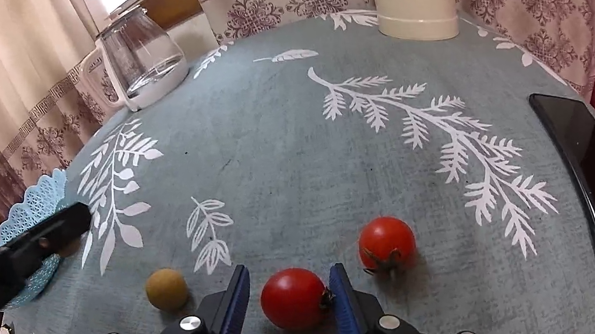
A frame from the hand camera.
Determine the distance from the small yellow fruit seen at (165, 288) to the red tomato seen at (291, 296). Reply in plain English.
They're about 3.1 inches apart.

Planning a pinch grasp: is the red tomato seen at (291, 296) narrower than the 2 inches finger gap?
Yep

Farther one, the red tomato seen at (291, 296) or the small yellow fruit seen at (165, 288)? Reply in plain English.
The small yellow fruit is further.

